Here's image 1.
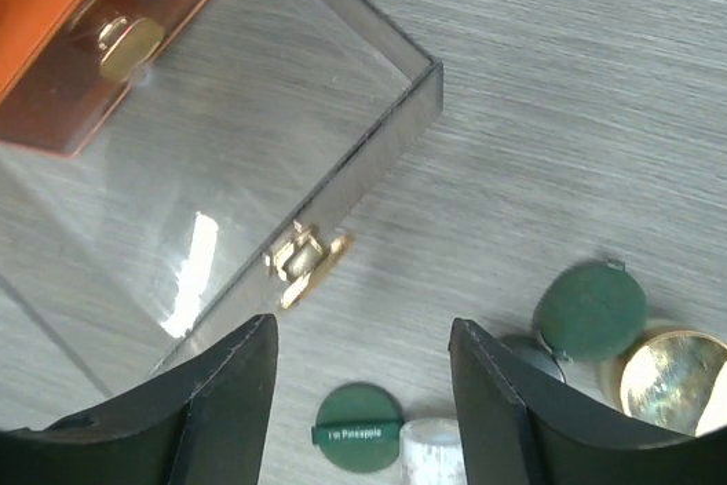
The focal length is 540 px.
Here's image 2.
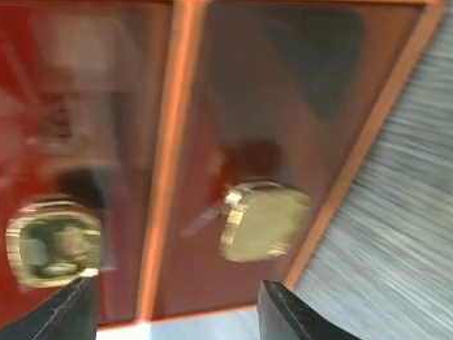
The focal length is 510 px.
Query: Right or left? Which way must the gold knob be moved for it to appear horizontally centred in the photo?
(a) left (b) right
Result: (b) right
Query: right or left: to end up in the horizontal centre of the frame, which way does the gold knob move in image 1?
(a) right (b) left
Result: (a) right
